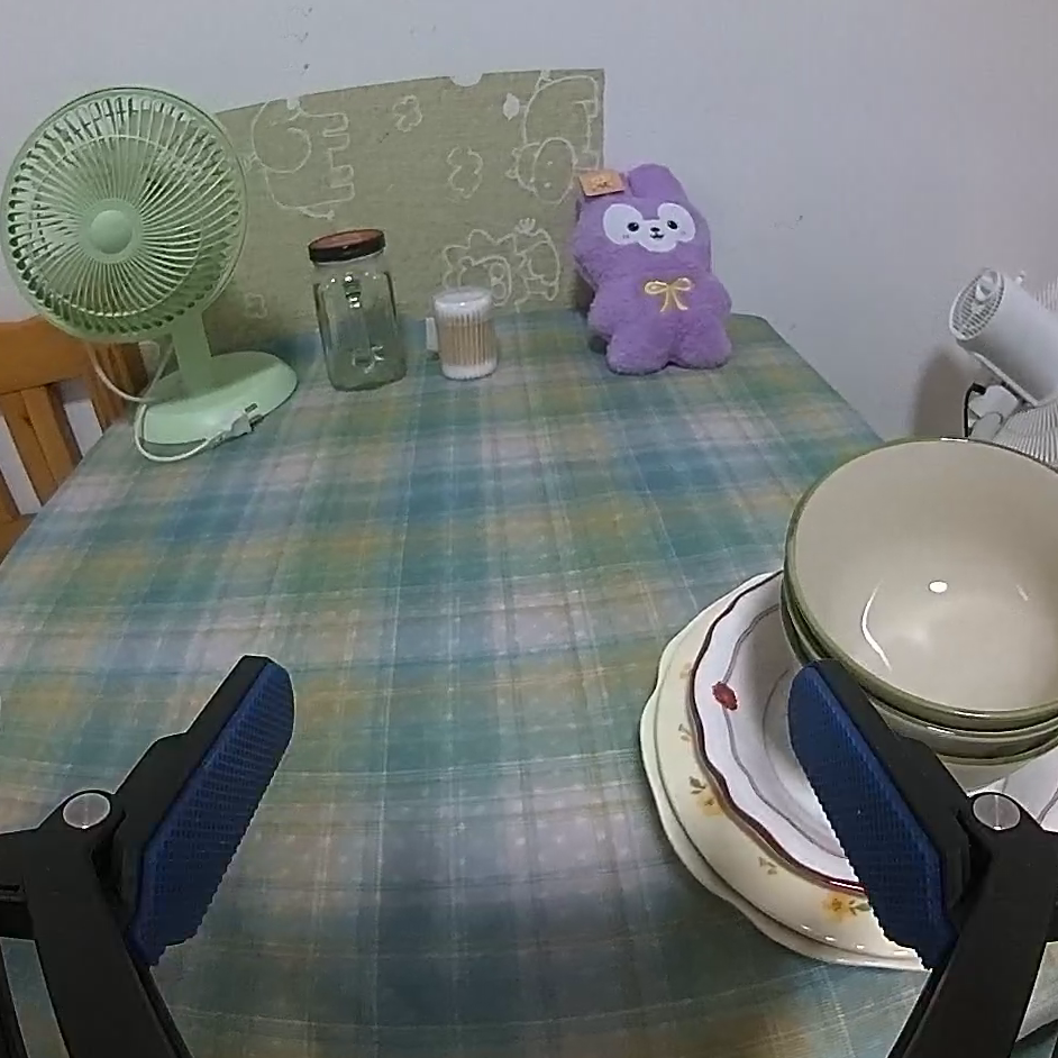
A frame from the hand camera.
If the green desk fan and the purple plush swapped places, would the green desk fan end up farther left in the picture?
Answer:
no
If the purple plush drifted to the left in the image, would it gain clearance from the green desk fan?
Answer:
no
